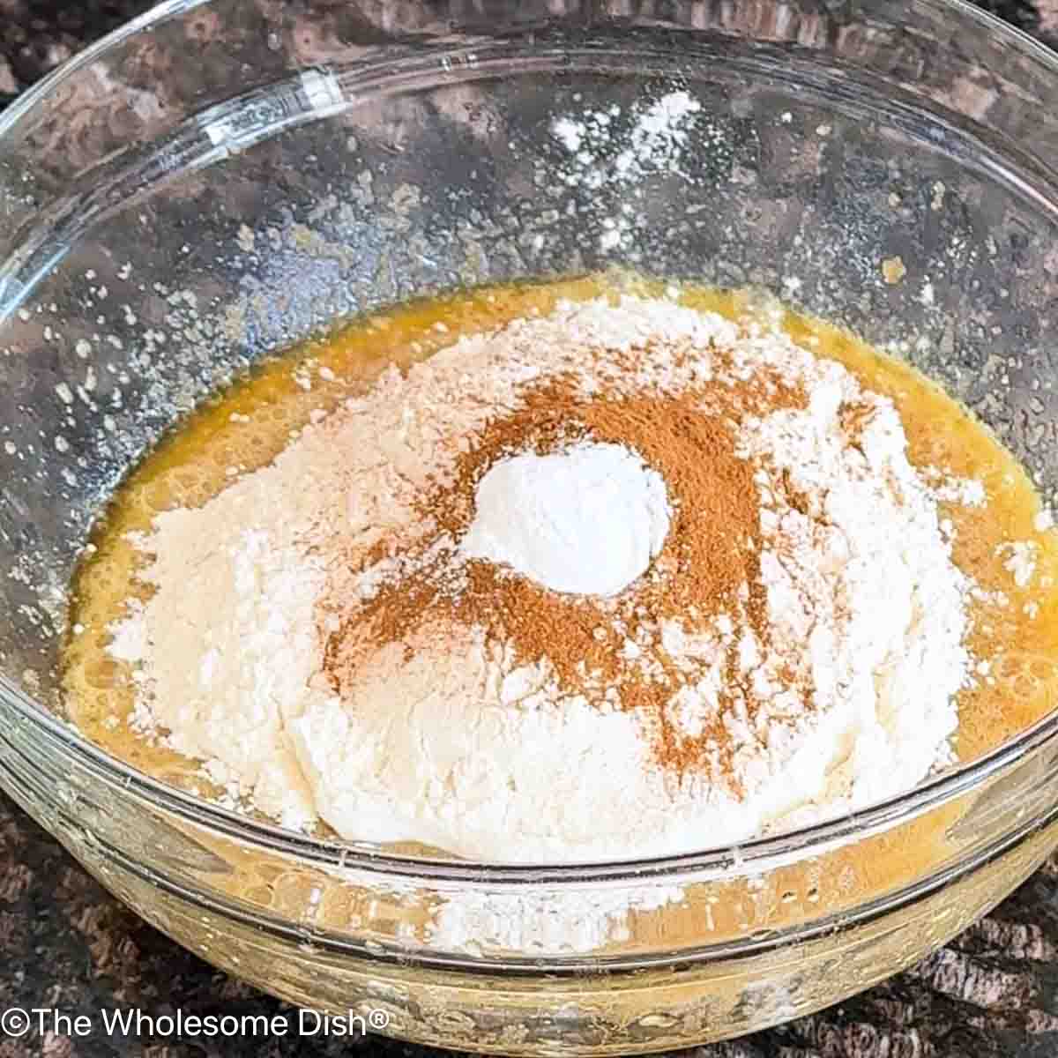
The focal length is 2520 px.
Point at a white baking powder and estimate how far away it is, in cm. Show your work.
Location: (571, 517)
Edges: (474, 519), (668, 517)
Apparent span = √((668 - 474)² + (519 - 517)²) = 194 px
Actual span ≈ 3.6 cm
Depth = focal length · actual span / apparent span = 2520 · 3.6 / 194 = 46.8 cm
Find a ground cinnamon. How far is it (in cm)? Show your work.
Location: (589, 622)
Edges: (327, 660), (800, 398)
Apparent span = √((800 - 327)² + (660 - 398)²) = 541 px
Actual span ≈ 9.9 cm
Depth = focal length · actual span / apparent span = 2520 · 9.9 / 541 = 46.1 cm
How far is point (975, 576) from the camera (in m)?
0.499
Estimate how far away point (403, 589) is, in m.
0.464
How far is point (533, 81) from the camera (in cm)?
55.7
